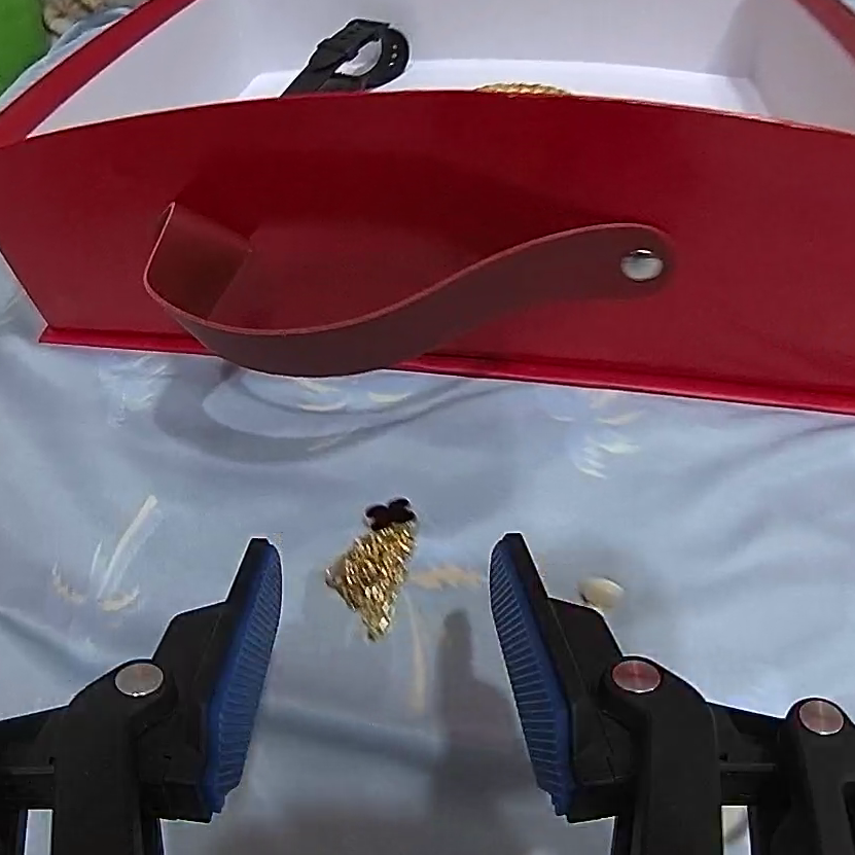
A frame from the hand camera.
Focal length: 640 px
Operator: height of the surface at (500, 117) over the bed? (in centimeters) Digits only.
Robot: 8.6
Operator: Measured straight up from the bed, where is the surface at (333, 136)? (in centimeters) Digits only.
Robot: 8.1
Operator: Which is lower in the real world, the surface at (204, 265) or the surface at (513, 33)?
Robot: surface at (513, 33)
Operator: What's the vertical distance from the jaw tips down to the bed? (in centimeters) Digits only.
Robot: 2.8
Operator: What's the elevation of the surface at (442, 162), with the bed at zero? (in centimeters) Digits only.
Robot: 7.3
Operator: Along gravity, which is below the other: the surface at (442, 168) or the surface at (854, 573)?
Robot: surface at (854, 573)
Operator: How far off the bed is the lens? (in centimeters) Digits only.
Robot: 15.1
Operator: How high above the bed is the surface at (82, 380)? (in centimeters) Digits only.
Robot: 0.0
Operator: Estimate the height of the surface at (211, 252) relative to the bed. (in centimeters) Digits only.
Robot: 5.2
